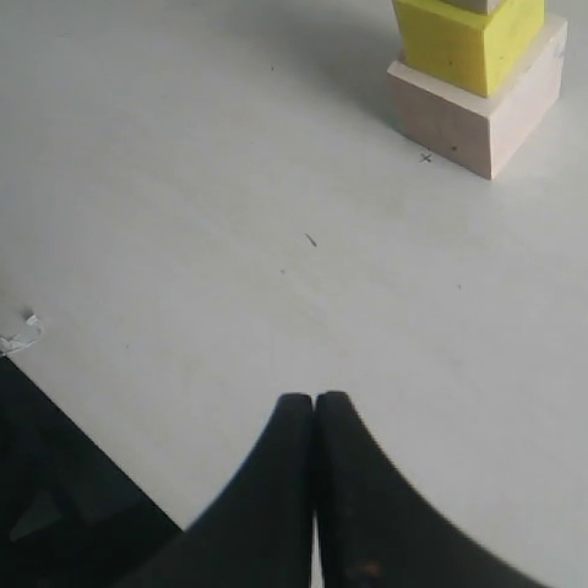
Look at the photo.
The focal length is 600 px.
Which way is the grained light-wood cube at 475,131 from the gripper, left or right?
Right.
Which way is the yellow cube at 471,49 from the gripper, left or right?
Right.
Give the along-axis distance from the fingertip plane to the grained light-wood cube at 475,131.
Around 30 centimetres.
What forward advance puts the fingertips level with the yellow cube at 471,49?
Around 26 centimetres.
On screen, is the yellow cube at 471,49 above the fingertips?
Yes.
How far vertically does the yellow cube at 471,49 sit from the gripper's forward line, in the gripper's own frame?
Up: 7 centimetres.
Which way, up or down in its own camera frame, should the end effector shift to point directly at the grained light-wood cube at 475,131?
Up.
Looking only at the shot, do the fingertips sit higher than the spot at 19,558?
Yes.
